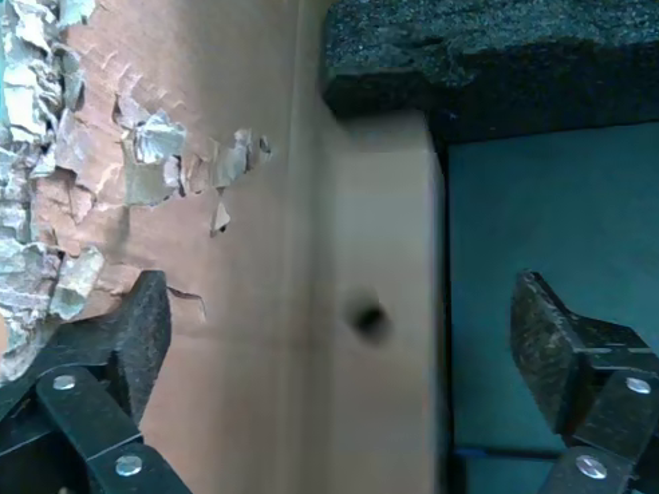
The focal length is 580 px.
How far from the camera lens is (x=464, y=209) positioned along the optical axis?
1.154ft

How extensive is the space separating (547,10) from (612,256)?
0.138 metres

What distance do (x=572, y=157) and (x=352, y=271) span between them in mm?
140

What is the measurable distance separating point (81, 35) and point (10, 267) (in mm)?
58

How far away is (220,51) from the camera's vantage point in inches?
8.02

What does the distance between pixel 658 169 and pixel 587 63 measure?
85 millimetres

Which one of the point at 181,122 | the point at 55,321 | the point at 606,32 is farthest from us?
the point at 606,32

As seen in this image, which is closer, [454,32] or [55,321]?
[55,321]

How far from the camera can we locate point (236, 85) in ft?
0.705

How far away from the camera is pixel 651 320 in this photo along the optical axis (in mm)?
312

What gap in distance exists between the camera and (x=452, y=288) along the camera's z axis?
0.350 m

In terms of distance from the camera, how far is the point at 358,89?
30.4 centimetres

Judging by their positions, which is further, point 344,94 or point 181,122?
point 344,94

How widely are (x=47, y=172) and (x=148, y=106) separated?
0.042 metres

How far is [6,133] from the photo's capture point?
0.126 meters

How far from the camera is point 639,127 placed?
0.325m

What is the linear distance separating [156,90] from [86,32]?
2.9 cm

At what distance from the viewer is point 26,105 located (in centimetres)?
12.8

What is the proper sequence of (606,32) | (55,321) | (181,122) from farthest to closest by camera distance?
(606,32)
(181,122)
(55,321)

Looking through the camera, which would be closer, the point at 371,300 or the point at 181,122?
the point at 181,122

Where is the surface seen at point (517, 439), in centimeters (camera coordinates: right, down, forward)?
(10.6, 11.0, 33.0)

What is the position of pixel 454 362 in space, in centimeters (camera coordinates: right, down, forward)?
(7.3, 6.8, 34.5)

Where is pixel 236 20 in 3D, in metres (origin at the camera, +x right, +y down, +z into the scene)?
(-0.035, -0.083, 0.216)
